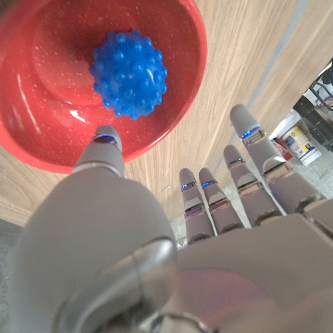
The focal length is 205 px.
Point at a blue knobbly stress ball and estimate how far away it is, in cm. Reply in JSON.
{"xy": [128, 73], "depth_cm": 13.7}
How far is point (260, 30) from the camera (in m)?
0.271
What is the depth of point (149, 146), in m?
0.234
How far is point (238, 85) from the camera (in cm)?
35.3
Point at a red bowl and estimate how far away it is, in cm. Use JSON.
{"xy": [22, 130], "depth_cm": 15.0}
